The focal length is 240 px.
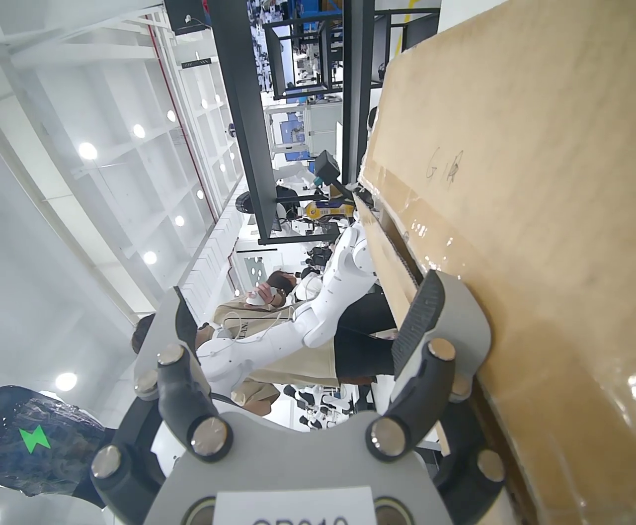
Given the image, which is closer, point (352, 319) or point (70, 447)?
point (70, 447)

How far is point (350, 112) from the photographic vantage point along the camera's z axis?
2.716 feet

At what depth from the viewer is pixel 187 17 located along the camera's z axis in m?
2.386

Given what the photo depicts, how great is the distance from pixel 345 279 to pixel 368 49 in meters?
0.522

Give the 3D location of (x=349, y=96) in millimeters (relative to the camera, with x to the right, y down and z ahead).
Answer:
(117, -541, 796)

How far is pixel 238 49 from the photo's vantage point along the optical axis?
58.8 centimetres

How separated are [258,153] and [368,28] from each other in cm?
42.8

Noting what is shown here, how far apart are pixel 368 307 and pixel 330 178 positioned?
59.1cm

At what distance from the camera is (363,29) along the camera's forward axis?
1.639 feet

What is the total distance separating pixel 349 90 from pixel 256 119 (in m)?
0.325

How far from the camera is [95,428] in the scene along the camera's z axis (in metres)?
0.396

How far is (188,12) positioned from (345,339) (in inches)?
142.62

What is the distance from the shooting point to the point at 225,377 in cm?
55.8

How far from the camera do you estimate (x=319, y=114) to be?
3.184 m

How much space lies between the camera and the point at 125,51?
3.600m

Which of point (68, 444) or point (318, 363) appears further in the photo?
point (318, 363)

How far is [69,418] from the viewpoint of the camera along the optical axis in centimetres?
37.7

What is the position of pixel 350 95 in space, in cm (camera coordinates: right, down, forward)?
(11.8, -54.3, 79.1)

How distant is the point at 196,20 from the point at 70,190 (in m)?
2.443

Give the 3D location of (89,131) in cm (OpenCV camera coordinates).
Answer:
(-320.1, -176.6, 315.5)
